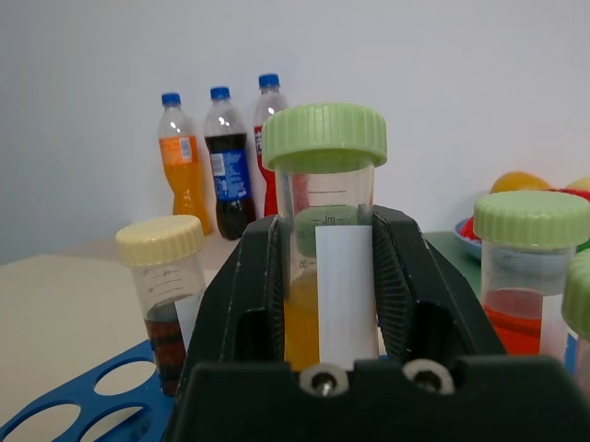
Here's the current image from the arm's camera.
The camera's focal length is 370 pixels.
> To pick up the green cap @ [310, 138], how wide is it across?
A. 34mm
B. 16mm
B
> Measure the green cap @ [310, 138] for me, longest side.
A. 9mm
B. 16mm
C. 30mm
C
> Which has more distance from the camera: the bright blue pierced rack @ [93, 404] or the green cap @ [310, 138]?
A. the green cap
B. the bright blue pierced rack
B
